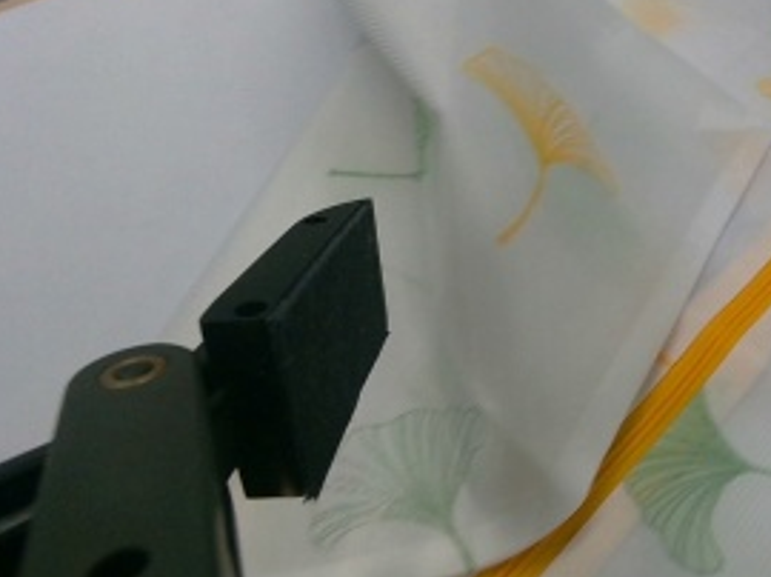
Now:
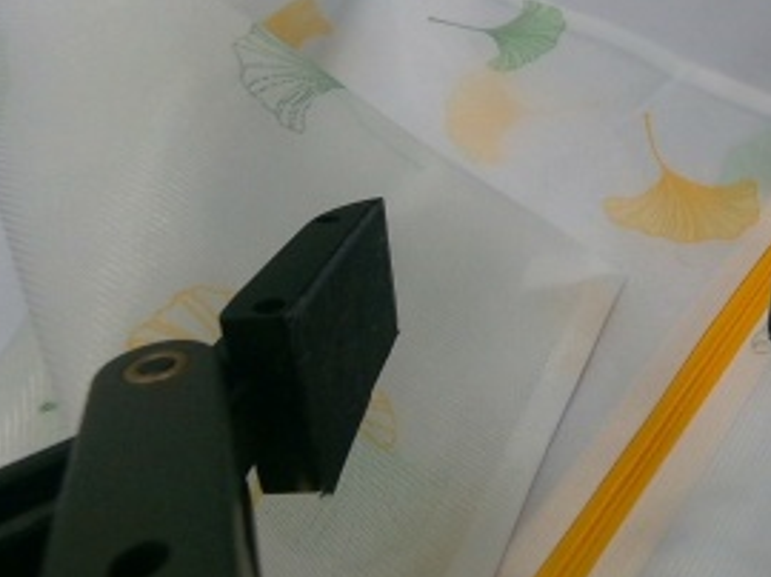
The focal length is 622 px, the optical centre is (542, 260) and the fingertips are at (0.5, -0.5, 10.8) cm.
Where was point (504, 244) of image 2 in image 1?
[676, 100]
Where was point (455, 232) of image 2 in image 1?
[638, 85]
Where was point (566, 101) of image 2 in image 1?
[719, 13]
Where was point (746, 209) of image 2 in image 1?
out of view
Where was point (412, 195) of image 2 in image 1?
[606, 52]
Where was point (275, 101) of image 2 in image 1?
out of view
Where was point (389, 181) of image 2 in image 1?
[595, 36]
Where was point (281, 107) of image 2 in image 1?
out of view
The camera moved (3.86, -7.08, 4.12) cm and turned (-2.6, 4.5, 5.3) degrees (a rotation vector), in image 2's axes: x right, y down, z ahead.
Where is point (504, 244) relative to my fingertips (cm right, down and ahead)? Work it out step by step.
Match in image 1: (676, 100)
Lens distortion: small
Without the rotation = (676, 100) rotated by (2.6, -4.5, -5.3) degrees = (611, 62)
Shift in y = 62 − 244 = -182 px
Pixels from centre = 62 − 260 = -198 px
Depth = (focal length × move down − pixels from centre × move ahead) / shift = (622 × (-7.08) − (-198) × 4.12) / (-182) = (-4403.76 − (-815.76)) / (-182) = -3588 / (-182) = 19.7 cm
Right of the camera = (x − centre x) × depth / focal length = (504 − 542) × 19.7 / 622 = -1.2 cm
Down from the camera = (y − centre y) × depth / focal length = (244 − 260) × 19.7 / 622 = -0.5 cm
Offset = (right, down, depth) − fingertips = (-1.2, -0.5, 19.7) − (0.5, -0.5, 10.8) = (-1.7, 0.0, 8.9) cm
Would closing now pinch that exact spot? no
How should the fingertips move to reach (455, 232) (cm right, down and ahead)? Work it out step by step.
Match in image 1: (638, 85)
Lens distortion: small
Without the rotation = (638, 85) rotated by (2.6, -4.5, -5.3) degrees = (572, 50)
Shift in y = 50 − 232 = -182 px
Pixels from centre = 50 − 260 = -210 px
Depth = (focal length × move down − pixels from centre × move ahead) / shift = (622 × (-7.08) − (-210) × 4.12) / (-182) = (-4403.76 − (-865.2)) / (-182) = -3538.56 / (-182) = 19.4 cm
Right of the camera = (x − centre x) × depth / focal length = (455 − 542) × 19.4 / 622 = -2.7 cm
Down from the camera = (y − centre y) × depth / focal length = (232 − 260) × 19.4 / 622 = -0.9 cm
Offset = (right, down, depth) − fingertips = (-2.7, -0.9, 19.4) − (0.5, -0.5, 10.8) = (-3.2, -0.4, 8.6) cm
Would closing now pinch that exact spot? no
